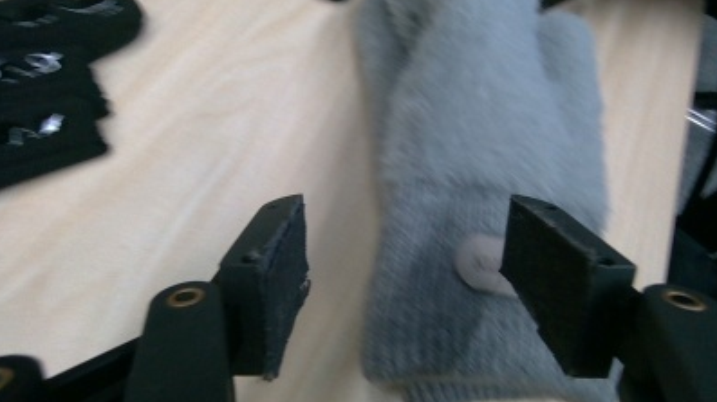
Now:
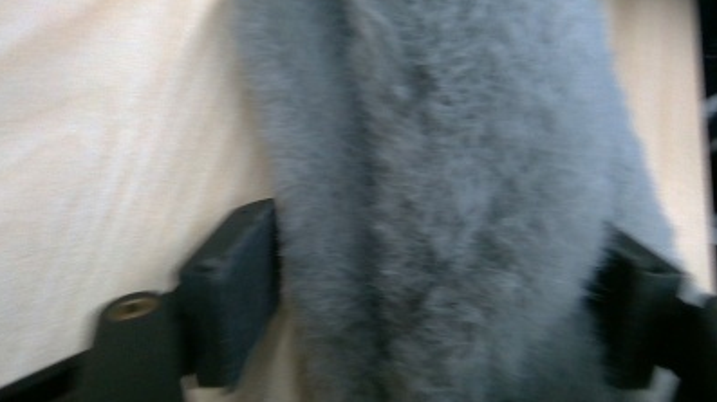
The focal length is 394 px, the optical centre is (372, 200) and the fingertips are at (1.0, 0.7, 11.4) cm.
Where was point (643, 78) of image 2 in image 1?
[634, 79]
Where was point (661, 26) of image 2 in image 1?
[663, 39]
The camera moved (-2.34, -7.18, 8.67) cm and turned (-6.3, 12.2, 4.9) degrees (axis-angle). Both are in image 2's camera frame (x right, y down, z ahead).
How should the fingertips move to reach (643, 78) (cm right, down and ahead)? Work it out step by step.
Match in image 1: (634, 79)
Lens distortion: small
With the camera's turn undone = (634, 79) rotated by (6.3, -12.2, -4.9) degrees = (523, 28)
Disparity in x = 523 − 643 = -120 px
Pixels from centre = 523 − 372 = 151 px
Depth = (focal length × move right − pixels from centre × move ahead) / disparity = (394 × (-2.34) − 151 × 8.67) / (-120) = (-921.96 − 1309.17) / (-120) = -2231.13 / (-120) = 18.6 cm
Right of the camera ≈ 13.0 cm
Down from the camera ≈ -5.9 cm
Offset = (right, down, depth) − fingertips = (13.0, -5.9, 18.6) − (1.0, 0.7, 11.4) = (12.0, -6.6, 7.2) cm
If I closed now, would that point be between the fingertips? no
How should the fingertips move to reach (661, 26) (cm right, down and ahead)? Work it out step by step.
Match in image 1: (663, 39)
Lens distortion: small
With the camera's turn undone = (663, 39) rotated by (6.3, -12.2, -4.9) degrees = (546, -11)
Disparity in x = 546 − 661 = -115 px
Pixels from centre = 546 − 372 = 174 px
Depth = (focal length × move right − pixels from centre × move ahead) / disparity = (394 × (-2.34) − 174 × 8.67) / (-115) = (-921.96 − 1508.58) / (-115) = -2430.54 / (-115) = 21.1 cm
Right of the camera ≈ 15.7 cm
Down from the camera ≈ -9.5 cm
Offset = (right, down, depth) − fingertips = (15.7, -9.5, 21.1) − (1.0, 0.7, 11.4) = (14.7, -10.2, 9.7) cm
If I closed now, would that point be between the fingertips? no
